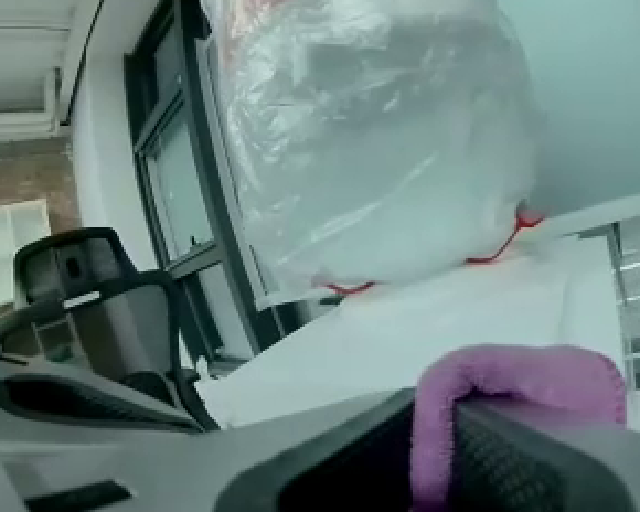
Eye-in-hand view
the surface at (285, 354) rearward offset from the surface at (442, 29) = 12.6 centimetres
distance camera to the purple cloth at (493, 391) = 9.0 centimetres
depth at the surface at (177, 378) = 104.3 centimetres
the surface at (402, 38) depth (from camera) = 15.7 centimetres
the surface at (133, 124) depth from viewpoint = 209.5 centimetres
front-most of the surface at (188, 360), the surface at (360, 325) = the surface at (360, 325)
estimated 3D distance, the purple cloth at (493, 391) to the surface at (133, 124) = 252.9 centimetres
